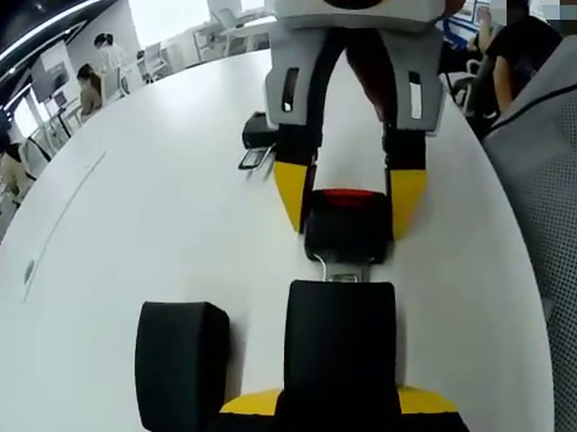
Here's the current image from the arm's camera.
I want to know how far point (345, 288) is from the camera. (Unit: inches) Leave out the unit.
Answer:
4.5
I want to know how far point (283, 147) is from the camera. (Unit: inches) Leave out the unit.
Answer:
6.2
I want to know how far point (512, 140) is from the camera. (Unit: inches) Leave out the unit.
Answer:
7.2
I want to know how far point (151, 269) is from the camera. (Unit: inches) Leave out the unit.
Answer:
7.2
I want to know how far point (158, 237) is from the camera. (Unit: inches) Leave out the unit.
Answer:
8.0
